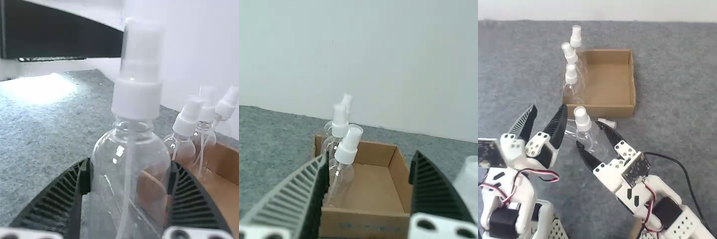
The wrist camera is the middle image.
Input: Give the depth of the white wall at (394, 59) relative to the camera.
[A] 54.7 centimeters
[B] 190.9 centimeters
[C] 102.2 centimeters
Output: [A]
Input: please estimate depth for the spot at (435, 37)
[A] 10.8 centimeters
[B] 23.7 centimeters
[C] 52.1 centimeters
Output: [C]
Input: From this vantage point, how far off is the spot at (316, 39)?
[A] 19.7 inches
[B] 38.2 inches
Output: [A]
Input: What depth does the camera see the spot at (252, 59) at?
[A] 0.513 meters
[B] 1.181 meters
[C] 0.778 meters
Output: [A]
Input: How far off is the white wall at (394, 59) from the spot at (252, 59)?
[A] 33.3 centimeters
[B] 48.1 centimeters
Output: [A]
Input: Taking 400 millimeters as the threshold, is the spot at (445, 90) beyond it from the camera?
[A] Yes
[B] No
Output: [A]
